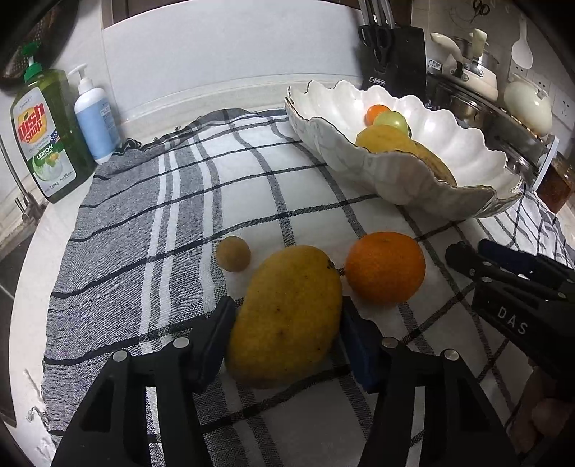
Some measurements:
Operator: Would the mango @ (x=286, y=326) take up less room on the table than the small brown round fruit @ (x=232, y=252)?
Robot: no
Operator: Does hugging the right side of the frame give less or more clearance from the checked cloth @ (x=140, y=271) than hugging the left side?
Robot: more
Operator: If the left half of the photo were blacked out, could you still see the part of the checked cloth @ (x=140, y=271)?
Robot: no
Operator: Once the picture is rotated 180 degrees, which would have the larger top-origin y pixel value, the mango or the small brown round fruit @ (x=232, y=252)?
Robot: the small brown round fruit
